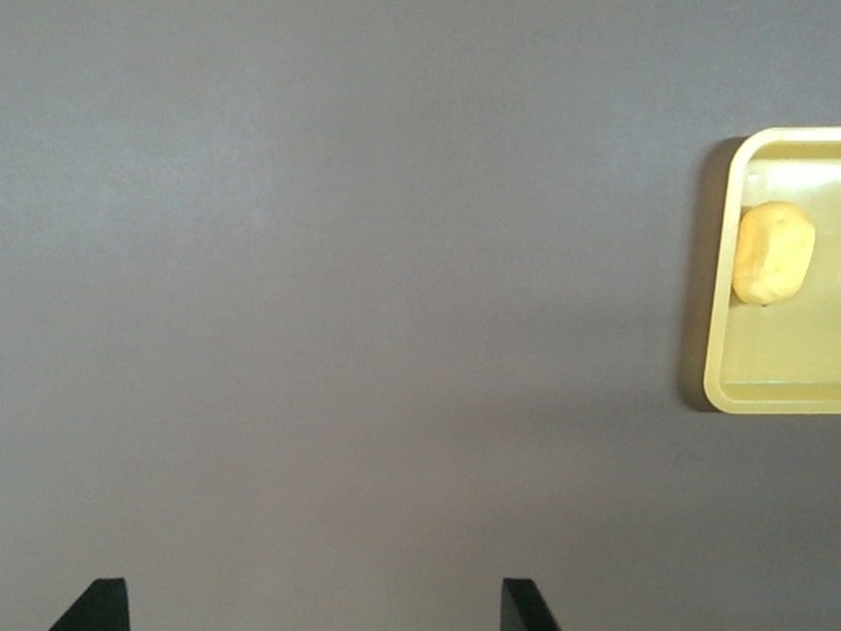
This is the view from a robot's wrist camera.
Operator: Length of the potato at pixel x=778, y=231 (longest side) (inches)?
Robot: 3.6 inches.
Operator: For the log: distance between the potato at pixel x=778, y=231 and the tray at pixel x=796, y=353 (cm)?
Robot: 13.8 centimeters.
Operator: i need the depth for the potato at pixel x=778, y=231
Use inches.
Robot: 22.0 inches.
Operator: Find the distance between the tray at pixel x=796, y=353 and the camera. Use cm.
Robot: 62.2 centimeters.
